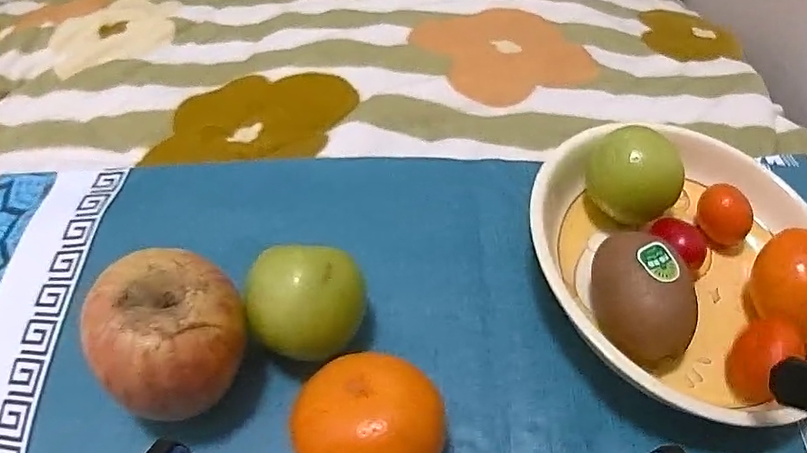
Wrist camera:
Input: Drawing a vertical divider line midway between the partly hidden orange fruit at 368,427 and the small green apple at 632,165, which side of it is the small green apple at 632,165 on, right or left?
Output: Right.
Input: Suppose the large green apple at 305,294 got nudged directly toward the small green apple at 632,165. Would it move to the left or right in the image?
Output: Right.
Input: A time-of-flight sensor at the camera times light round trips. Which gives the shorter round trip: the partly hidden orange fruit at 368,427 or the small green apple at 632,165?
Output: The partly hidden orange fruit.
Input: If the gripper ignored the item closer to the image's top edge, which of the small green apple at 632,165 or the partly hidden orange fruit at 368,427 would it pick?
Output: The partly hidden orange fruit.
